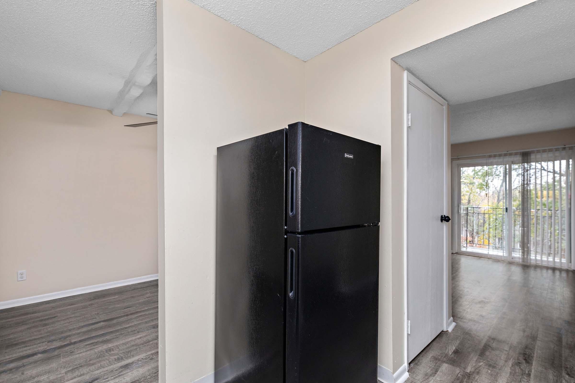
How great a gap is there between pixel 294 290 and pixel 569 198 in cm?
593

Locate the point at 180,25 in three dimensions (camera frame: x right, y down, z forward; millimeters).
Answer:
(-649, -1003, 1633)

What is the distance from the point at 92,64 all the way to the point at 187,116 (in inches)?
63.2

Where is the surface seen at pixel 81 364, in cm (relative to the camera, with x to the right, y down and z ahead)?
(-154, 130, 203)

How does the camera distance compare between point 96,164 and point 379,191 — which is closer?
point 379,191

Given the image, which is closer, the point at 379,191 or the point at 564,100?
the point at 379,191

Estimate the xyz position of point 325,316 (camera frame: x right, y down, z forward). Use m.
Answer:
(0.18, 0.60, 1.30)

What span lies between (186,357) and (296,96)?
2101 millimetres

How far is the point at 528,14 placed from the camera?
1378mm

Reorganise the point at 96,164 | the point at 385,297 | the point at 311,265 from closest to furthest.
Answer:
1. the point at 311,265
2. the point at 385,297
3. the point at 96,164

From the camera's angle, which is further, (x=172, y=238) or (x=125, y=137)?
(x=125, y=137)

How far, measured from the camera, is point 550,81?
214 centimetres

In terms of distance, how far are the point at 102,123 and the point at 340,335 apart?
13.3 ft

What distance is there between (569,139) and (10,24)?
7.35m

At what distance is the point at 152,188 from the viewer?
164 inches

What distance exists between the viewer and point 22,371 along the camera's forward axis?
196cm

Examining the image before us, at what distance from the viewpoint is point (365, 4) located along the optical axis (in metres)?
1.70

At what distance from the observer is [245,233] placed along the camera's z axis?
4.98ft

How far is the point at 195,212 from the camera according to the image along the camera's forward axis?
1706 millimetres

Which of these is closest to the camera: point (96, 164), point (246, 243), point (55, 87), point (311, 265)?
point (311, 265)

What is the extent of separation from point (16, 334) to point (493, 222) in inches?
296

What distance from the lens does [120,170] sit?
12.7 ft

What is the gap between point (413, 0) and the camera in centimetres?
166
